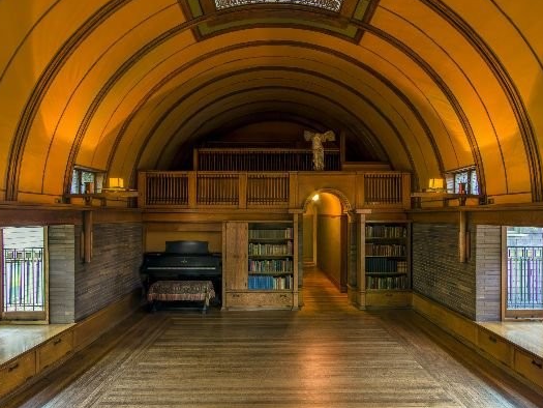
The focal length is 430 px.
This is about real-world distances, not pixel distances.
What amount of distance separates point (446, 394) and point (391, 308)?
14.5ft

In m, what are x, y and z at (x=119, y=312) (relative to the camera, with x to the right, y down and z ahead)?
(-2.98, 2.12, 8.40)

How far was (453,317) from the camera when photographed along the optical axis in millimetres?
7361

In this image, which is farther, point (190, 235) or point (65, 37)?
point (190, 235)

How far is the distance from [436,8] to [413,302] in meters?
6.47

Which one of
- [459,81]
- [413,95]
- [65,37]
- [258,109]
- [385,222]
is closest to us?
[65,37]

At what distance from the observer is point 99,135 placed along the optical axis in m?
7.00

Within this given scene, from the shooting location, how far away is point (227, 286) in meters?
9.43

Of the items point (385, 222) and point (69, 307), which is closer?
point (69, 307)

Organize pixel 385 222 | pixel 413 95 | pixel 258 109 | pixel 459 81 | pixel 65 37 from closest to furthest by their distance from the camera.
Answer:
1. pixel 65 37
2. pixel 459 81
3. pixel 413 95
4. pixel 385 222
5. pixel 258 109

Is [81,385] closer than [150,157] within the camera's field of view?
Yes

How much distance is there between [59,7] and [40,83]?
100cm

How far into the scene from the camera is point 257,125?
12.5 m

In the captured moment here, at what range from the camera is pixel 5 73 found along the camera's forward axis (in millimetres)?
4330

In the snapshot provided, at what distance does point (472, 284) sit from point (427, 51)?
12.0 ft

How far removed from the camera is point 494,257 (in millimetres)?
6635

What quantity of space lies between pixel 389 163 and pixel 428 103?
312 centimetres

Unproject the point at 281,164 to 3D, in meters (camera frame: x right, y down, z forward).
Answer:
(0.27, -1.03, 10.99)

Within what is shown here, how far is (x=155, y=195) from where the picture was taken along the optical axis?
955 cm

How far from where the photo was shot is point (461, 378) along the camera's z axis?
18.2 feet

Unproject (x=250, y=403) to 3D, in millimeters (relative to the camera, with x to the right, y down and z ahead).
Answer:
(-237, 2289, 4908)

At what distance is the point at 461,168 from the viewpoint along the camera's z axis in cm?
722

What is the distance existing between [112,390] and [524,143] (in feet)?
19.4
